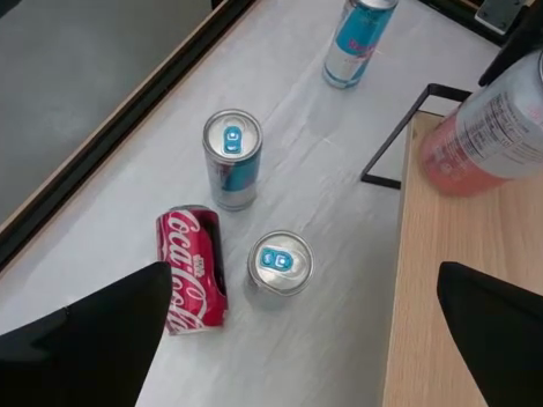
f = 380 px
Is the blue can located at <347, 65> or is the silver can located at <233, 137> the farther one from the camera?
the blue can

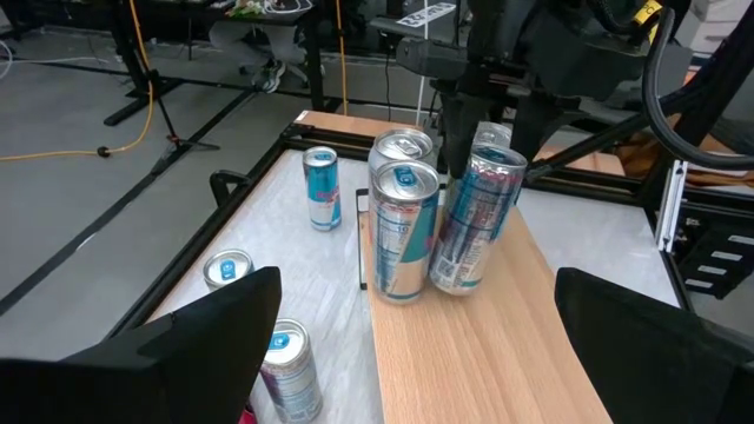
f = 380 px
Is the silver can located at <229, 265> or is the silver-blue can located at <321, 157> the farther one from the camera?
the silver-blue can

